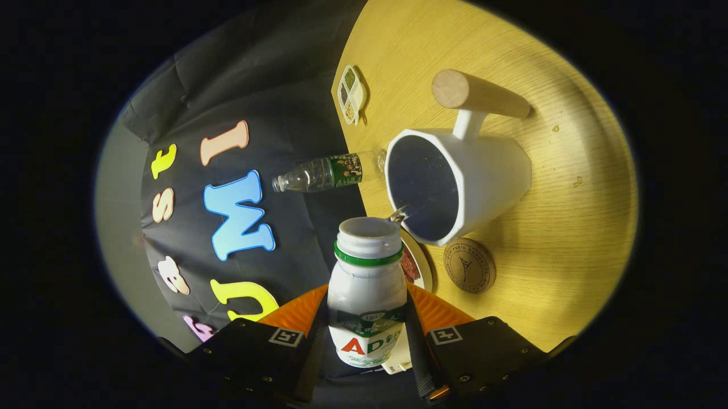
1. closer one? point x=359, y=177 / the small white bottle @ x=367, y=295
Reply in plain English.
Point x=359, y=177 and the small white bottle @ x=367, y=295 differ in depth, and the closer of them is the small white bottle @ x=367, y=295.
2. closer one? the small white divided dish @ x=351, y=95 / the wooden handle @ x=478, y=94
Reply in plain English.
The small white divided dish @ x=351, y=95 and the wooden handle @ x=478, y=94 differ in depth, and the closer of them is the wooden handle.
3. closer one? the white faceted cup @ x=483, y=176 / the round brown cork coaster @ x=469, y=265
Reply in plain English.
The white faceted cup @ x=483, y=176 and the round brown cork coaster @ x=469, y=265 differ in depth, and the closer of them is the white faceted cup.
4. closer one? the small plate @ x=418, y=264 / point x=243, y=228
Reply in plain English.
The small plate @ x=418, y=264 and point x=243, y=228 differ in depth, and the closer of them is the small plate @ x=418, y=264.
